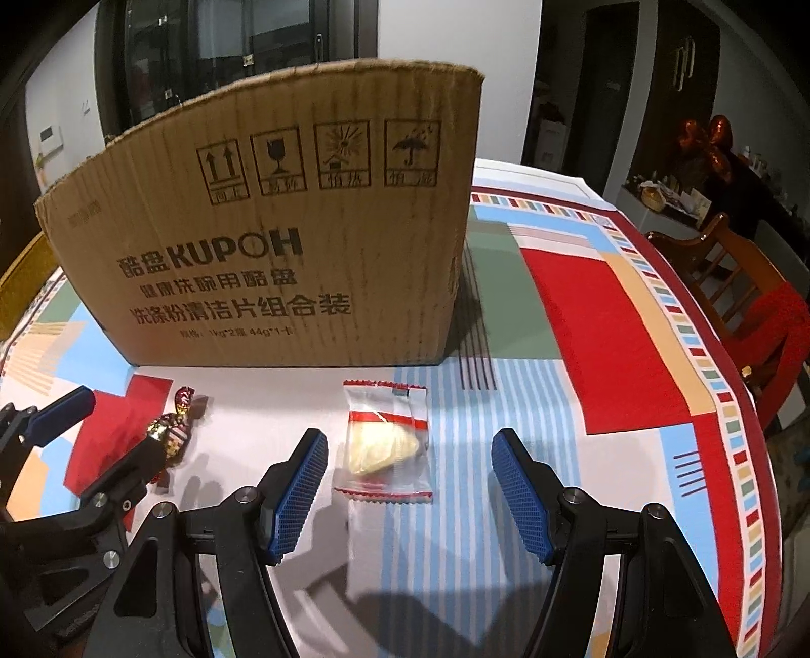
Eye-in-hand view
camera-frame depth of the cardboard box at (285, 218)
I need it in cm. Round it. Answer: 10 cm
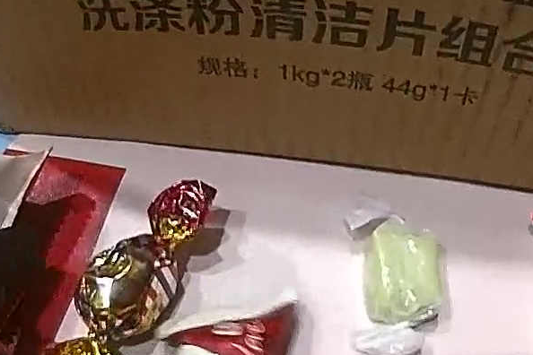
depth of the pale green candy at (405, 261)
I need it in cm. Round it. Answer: 13 cm
